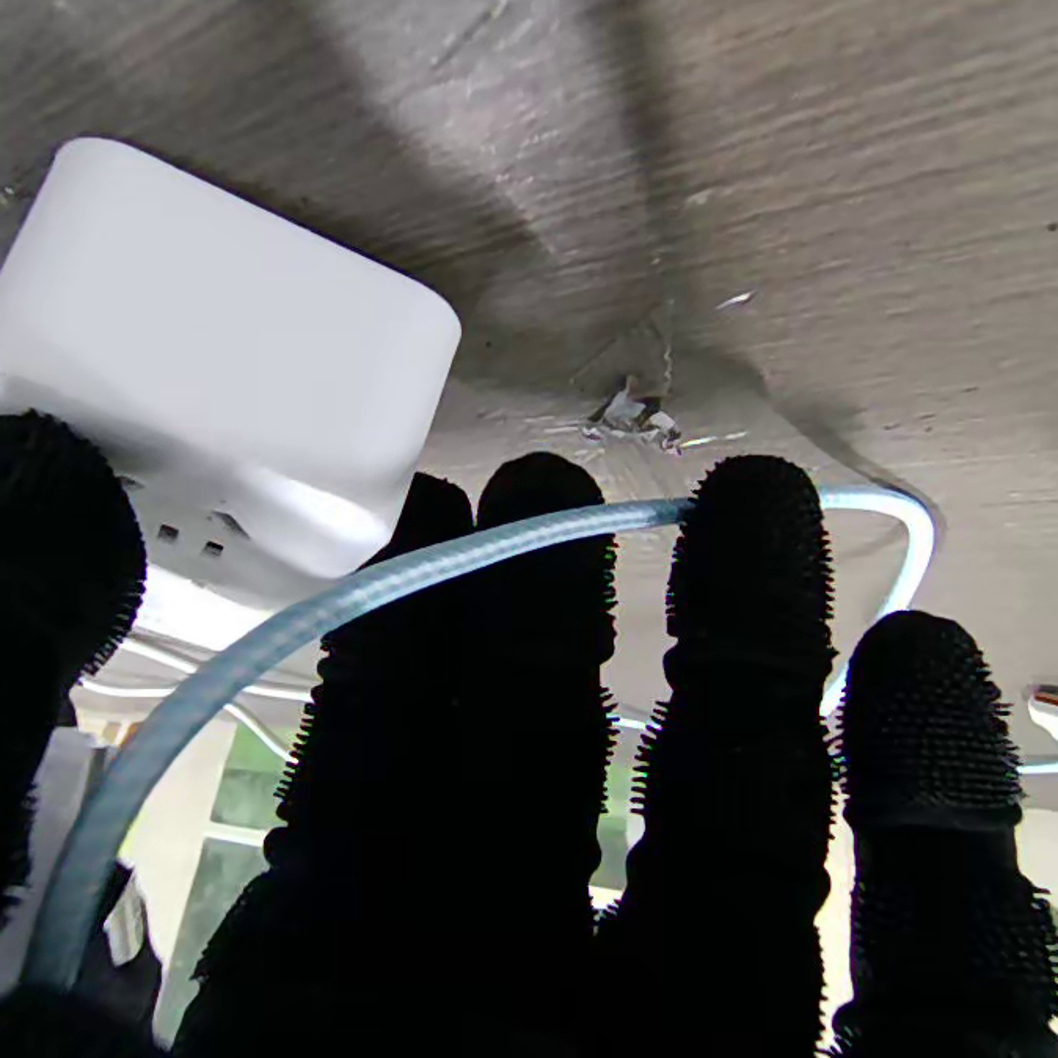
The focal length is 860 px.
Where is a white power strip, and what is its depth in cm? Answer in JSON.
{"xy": [214, 344], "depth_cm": 8.8}
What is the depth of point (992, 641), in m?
0.194
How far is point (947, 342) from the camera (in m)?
0.098
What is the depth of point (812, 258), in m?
0.088
